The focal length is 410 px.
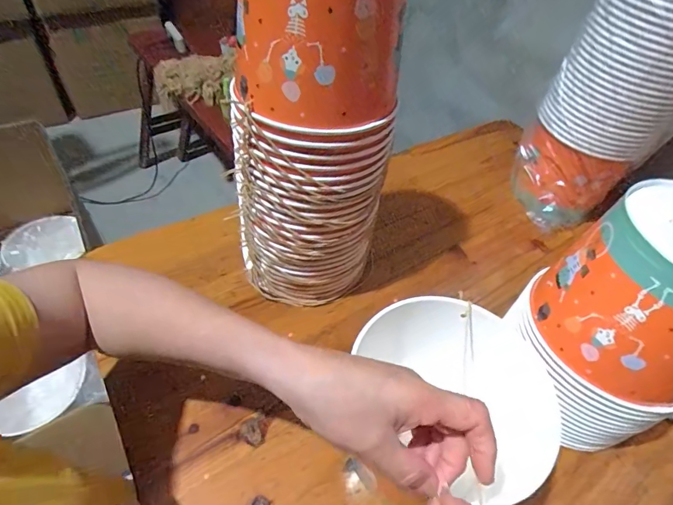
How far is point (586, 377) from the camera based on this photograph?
358 mm

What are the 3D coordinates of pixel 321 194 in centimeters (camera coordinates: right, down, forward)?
(-1.5, -5.5, 39.4)

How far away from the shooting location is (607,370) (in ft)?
1.126

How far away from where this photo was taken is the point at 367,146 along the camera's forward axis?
37.6 cm

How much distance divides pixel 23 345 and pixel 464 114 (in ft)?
3.200

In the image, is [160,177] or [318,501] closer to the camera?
[318,501]

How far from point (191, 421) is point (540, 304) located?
363 mm

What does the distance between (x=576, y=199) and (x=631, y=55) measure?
0.685ft

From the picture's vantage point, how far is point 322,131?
347mm

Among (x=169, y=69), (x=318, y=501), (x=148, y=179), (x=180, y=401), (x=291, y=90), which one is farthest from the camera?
(x=148, y=179)

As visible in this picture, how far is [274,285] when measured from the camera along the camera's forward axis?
50.3cm

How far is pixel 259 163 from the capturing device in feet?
1.263

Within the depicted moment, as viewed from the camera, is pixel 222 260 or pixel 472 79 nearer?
pixel 222 260

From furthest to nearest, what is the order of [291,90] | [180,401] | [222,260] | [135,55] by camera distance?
[135,55], [222,260], [180,401], [291,90]

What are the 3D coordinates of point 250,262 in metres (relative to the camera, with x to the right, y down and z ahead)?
(-0.105, 0.012, 0.496)

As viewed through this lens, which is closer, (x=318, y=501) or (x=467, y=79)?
(x=318, y=501)

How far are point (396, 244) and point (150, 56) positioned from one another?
1.296 m

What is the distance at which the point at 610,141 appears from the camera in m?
0.557

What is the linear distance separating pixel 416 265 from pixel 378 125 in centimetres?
26.7

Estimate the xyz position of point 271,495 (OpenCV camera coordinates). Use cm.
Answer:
(-6.0, 22.2, 37.3)

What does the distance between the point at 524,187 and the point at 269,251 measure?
17.80 inches

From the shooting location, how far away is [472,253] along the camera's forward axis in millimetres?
604

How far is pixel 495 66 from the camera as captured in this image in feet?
3.030
